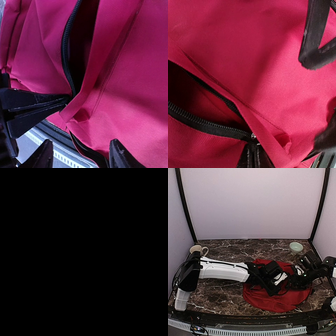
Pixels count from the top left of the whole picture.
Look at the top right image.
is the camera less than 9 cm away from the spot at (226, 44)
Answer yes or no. no
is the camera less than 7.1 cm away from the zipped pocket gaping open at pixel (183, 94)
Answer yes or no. no
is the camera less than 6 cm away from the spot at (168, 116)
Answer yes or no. no
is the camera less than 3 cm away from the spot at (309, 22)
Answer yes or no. no
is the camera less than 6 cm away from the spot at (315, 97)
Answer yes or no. no
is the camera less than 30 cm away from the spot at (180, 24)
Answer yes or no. yes
